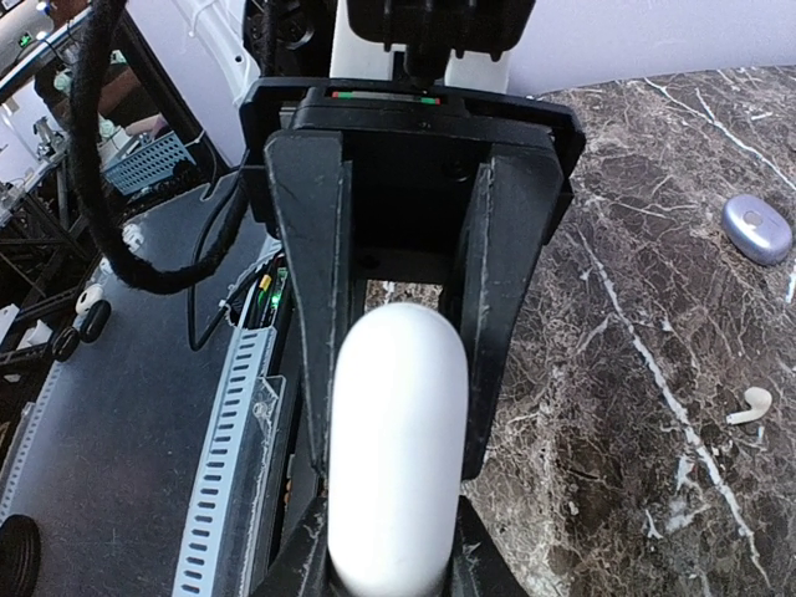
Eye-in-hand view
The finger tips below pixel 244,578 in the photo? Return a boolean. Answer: False
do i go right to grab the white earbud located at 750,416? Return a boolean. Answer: True
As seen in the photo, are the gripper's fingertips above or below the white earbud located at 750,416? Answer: Below
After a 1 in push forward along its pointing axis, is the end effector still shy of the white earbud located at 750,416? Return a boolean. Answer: True
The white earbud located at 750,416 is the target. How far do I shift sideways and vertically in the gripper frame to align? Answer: Right 8.2 in, down 1.9 in
